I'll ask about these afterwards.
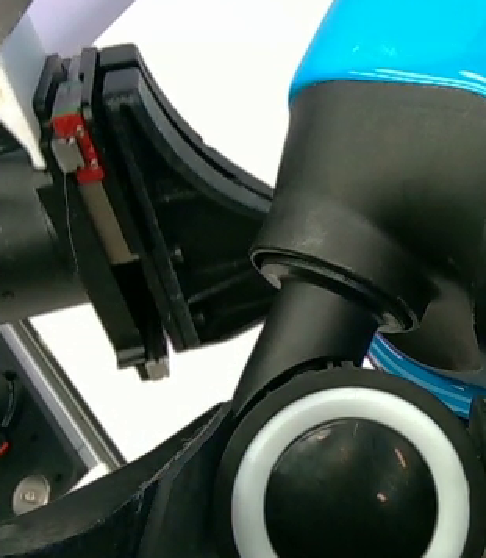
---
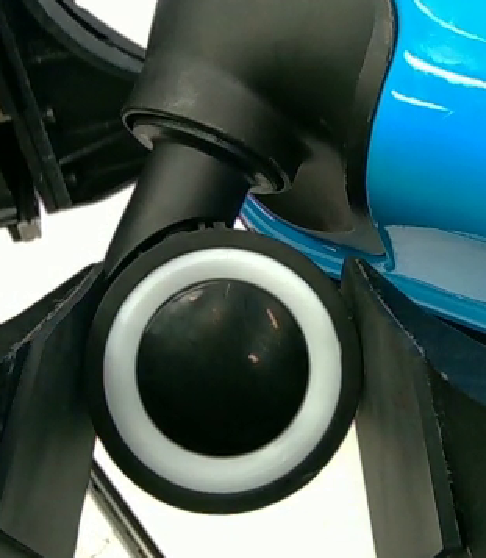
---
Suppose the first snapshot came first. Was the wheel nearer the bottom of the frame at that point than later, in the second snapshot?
yes
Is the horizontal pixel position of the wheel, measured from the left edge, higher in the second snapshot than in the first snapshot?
no
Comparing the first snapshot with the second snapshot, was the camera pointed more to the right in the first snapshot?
no
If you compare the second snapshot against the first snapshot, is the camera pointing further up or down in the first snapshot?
up
